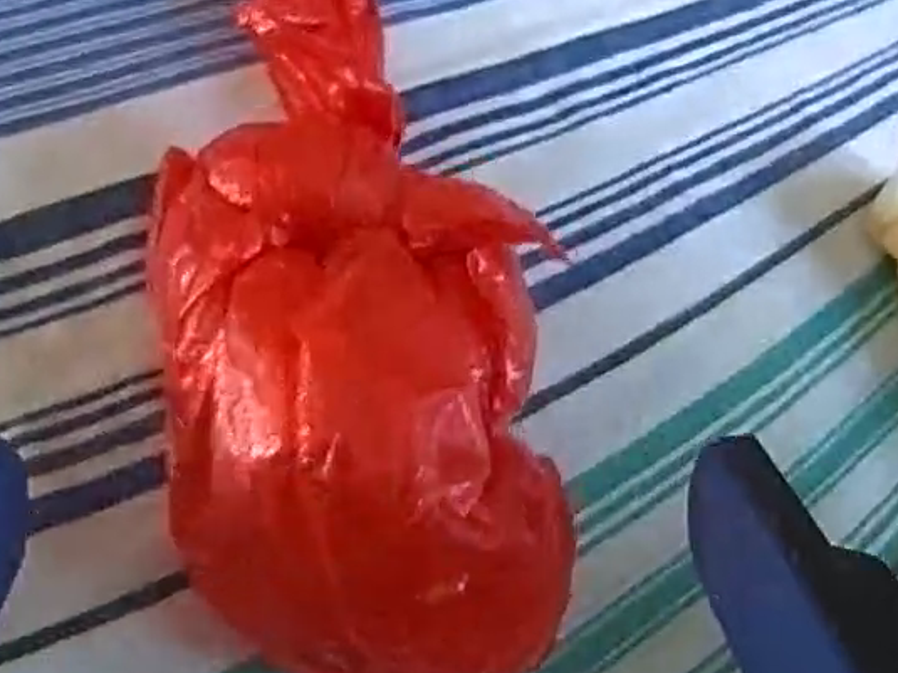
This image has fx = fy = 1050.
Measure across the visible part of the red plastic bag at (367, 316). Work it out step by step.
Real size ≈ 4.9 cm
Opposite edges: (160, 331), (530, 305)
Size in the image = √((530 - 160)² + (331 - 305)²) = 371 px
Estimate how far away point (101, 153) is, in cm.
15.7
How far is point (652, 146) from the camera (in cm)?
19.1
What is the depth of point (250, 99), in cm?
17.0
